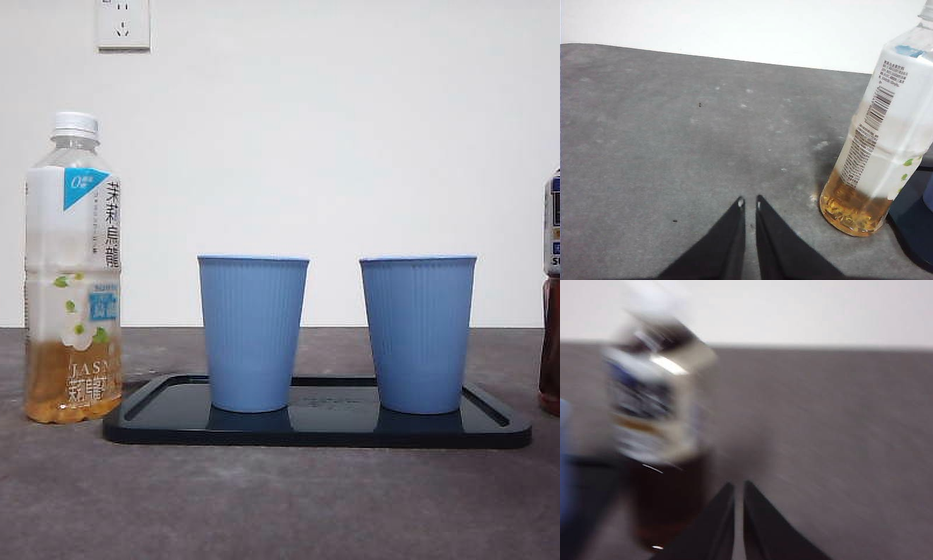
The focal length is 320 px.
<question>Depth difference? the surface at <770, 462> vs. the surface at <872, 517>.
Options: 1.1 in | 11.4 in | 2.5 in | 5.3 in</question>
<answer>2.5 in</answer>
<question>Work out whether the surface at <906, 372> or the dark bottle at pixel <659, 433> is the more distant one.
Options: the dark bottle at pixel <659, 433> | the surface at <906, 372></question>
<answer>the surface at <906, 372></answer>
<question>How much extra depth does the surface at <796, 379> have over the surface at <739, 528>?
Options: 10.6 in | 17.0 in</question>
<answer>10.6 in</answer>
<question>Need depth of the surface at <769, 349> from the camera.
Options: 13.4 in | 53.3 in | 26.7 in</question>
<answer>26.7 in</answer>
